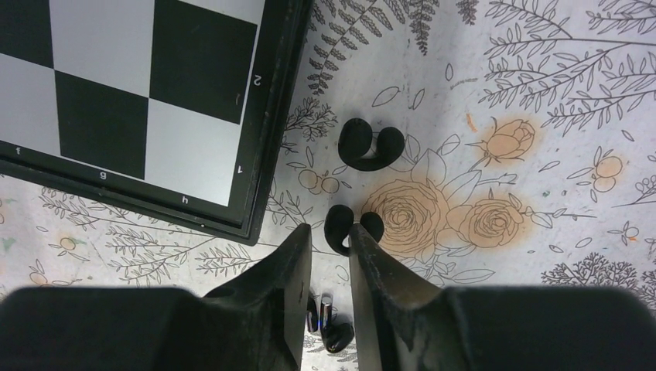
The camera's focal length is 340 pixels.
Measure the gap from the fingertips to the black earbud at column 356, row 135. Roughly is fine.
Answer: 2 inches
In image terms, is the board at column 146, row 83 left of the end effector? Yes or no?
Answer: yes
How far is it, along the gripper's heading, from the fingertips to the board at column 146, row 83? Roughly is fine.
Answer: 1 inch
